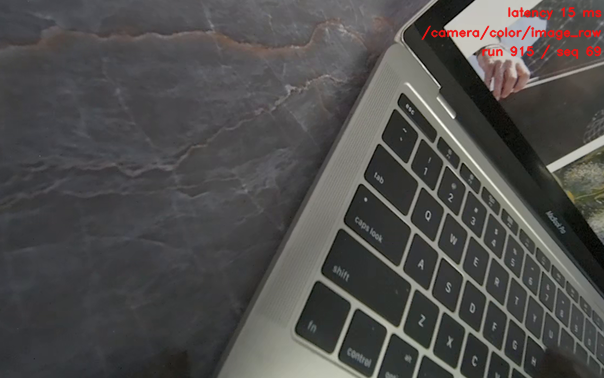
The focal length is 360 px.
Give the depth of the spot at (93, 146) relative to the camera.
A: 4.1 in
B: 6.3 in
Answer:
A
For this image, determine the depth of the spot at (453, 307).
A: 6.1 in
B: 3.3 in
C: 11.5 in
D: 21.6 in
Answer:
A
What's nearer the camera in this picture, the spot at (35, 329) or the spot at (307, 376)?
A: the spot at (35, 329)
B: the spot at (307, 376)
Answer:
A
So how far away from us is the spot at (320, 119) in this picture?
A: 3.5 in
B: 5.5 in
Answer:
B
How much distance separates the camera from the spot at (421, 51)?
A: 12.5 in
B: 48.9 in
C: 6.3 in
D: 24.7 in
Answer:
C
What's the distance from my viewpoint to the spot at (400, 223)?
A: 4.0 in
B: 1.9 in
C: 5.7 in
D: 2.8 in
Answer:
C
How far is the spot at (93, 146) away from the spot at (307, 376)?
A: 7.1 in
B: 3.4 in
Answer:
B
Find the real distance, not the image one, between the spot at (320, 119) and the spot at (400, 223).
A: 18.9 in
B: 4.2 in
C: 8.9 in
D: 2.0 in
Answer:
D
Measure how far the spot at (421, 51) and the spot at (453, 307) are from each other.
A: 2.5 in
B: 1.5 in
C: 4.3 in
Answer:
C
